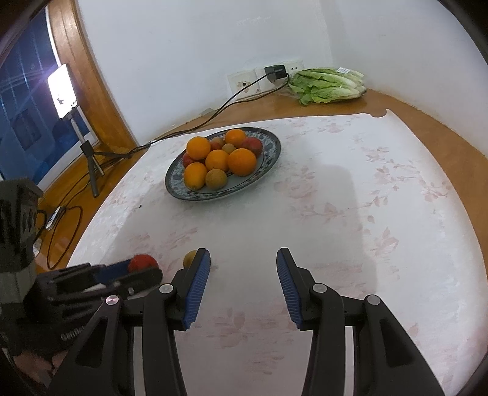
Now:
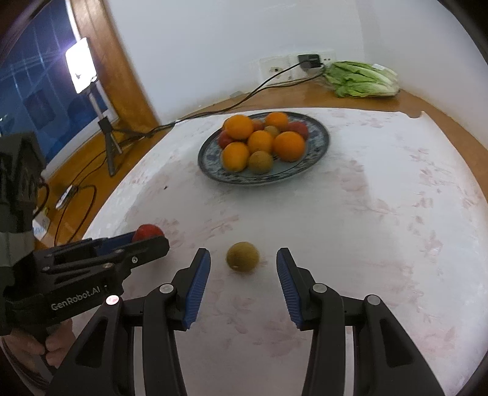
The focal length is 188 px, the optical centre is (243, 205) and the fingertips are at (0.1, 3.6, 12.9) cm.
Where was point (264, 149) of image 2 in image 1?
[219, 167]
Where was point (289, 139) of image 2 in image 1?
[240, 156]
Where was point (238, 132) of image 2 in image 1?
[197, 152]
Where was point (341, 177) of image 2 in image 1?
[290, 185]
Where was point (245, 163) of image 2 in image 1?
[203, 181]
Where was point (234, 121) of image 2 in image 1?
[193, 143]
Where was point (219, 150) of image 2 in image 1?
[184, 170]
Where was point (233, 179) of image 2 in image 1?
[194, 196]
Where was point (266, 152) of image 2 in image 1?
[221, 170]
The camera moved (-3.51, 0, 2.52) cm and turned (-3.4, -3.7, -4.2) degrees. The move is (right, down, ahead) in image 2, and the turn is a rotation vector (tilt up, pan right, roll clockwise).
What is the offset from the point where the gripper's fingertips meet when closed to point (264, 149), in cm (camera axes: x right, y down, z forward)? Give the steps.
Match in image 1: (219, 167)
Lens distortion: small
With the camera's turn undone = (219, 167) rotated by (3.4, 3.7, 4.2) degrees = (234, 154)
Shift in x = 234 - 264 = -30 px
Pixels from centre = 234 - 243 = -9 px
Depth = (focal length · move right - pixels from centre · move ahead) / shift = (188 · (-3.51) - (-9) · 2.52) / (-30) = (-659.88 - (-22.68)) / (-30) = -637.2 / (-30) = 21.2 cm
Right of the camera ≈ 2.4 cm
Down from the camera ≈ -6.5 cm
From the fingertips = (right, down, depth) - fingertips = (2.4, -6.5, 21.2) - (0.1, 3.6, 12.9) = (2.3, -10.1, 8.3) cm
Would the fingertips close on that exact spot? no
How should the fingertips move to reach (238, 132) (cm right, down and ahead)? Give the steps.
Match in image 1: (197, 152)
Lens distortion: too large to triangulate
Depth by eye ≈ 21.1 cm
Right of the camera ≈ -0.6 cm
Down from the camera ≈ -8.7 cm
From the fingertips = (right, down, depth) - fingertips = (-0.6, -8.7, 21.1) - (0.1, 3.6, 12.9) = (-0.7, -12.3, 8.2) cm
Would the fingertips close on that exact spot? no
